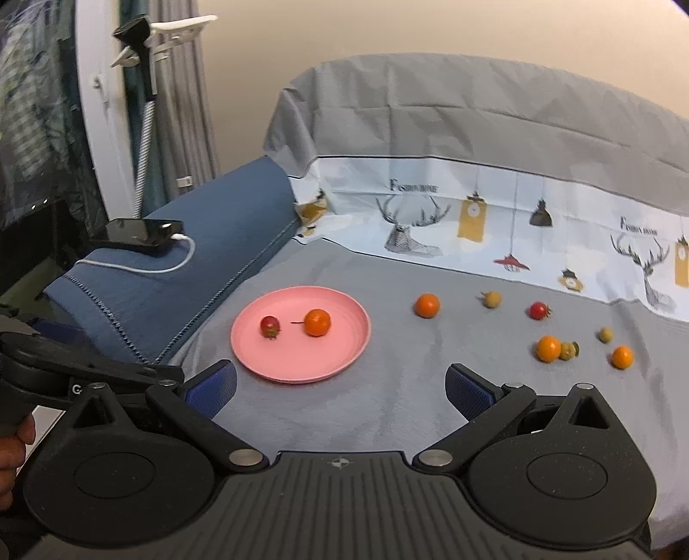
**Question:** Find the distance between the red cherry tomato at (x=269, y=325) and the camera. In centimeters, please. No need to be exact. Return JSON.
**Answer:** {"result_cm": 46}

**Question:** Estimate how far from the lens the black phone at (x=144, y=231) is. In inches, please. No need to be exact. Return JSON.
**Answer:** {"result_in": 16}

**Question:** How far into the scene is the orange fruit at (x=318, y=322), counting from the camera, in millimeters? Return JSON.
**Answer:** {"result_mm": 456}

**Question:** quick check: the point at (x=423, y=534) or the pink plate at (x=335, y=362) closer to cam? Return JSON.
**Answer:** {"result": "point at (x=423, y=534)"}

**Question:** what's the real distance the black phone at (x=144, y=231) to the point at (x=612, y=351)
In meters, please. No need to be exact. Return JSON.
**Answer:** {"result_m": 0.77}

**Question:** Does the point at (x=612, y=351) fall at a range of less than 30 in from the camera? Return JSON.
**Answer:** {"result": true}

